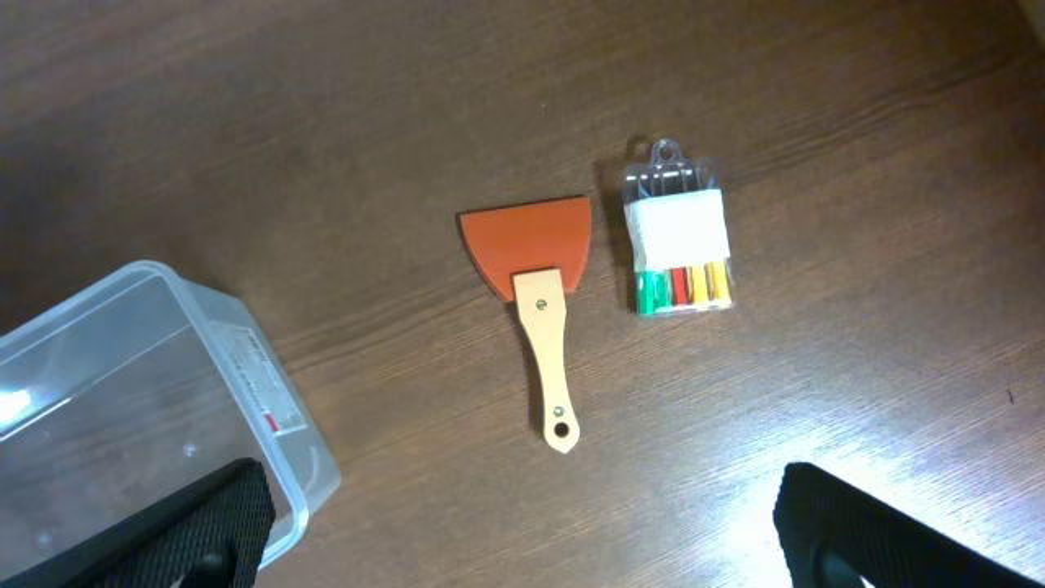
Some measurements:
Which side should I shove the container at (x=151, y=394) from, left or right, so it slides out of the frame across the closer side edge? right
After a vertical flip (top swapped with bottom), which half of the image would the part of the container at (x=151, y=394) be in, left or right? left
